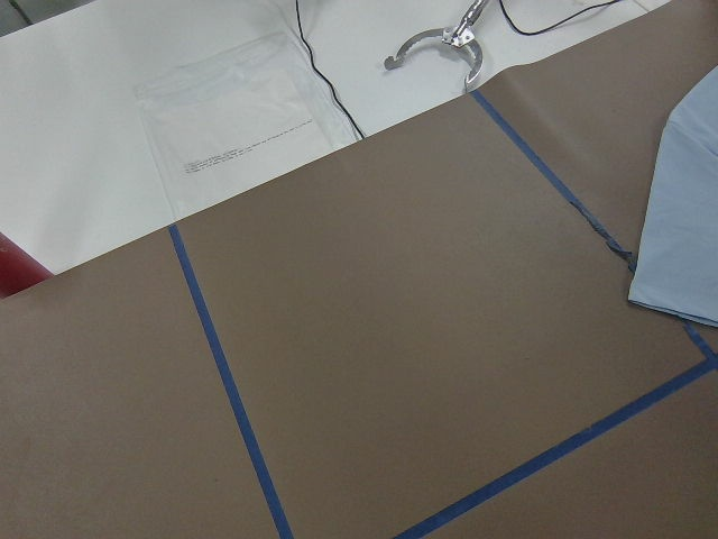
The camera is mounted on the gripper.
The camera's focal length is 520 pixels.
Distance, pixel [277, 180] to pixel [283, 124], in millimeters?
About 225 mm.
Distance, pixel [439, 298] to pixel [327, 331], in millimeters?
About 117 mm.
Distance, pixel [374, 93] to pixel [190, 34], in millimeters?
About 377 mm.
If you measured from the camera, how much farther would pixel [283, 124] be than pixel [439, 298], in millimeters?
The gap is 283 mm.
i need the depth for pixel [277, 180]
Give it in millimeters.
I'd estimate 615 mm.
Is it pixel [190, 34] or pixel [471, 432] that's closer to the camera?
Going with pixel [471, 432].
